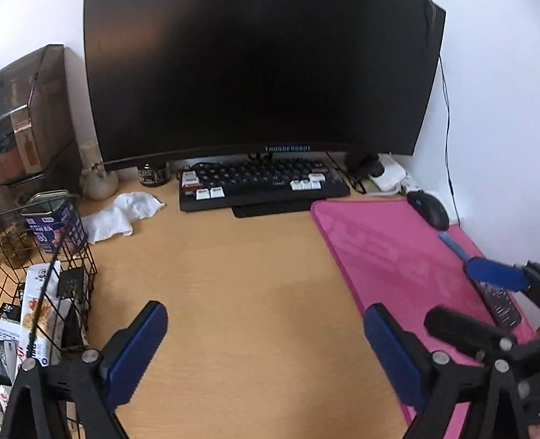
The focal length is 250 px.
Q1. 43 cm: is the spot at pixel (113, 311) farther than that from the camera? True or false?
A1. false

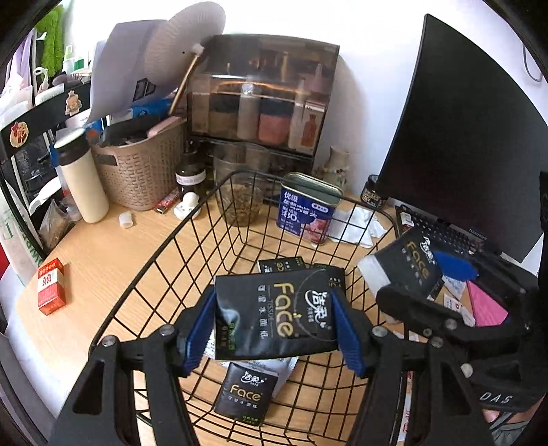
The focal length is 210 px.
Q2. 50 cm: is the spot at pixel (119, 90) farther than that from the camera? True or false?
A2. false

